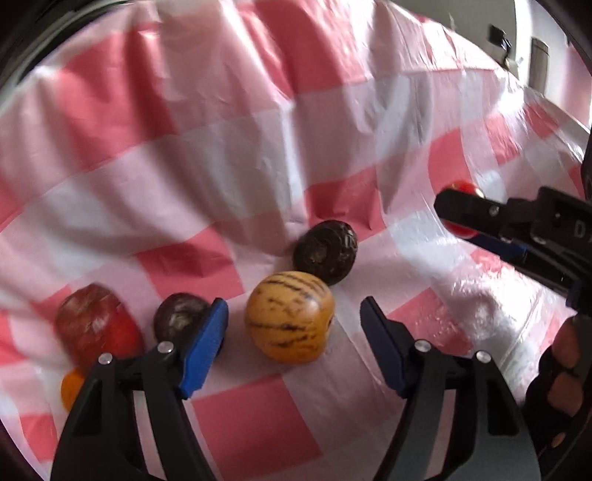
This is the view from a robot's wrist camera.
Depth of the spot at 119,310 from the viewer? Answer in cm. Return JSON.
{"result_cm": 9.4}
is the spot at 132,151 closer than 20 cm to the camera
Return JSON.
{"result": true}
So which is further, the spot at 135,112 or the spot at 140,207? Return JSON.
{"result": "spot at 140,207"}
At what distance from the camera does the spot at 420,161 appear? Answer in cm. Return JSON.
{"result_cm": 14.6}
